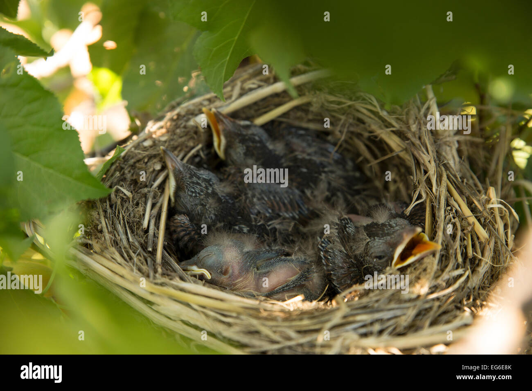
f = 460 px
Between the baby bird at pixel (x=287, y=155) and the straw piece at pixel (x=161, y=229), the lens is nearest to the straw piece.
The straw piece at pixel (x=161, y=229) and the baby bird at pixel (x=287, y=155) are 2.3 in apart.
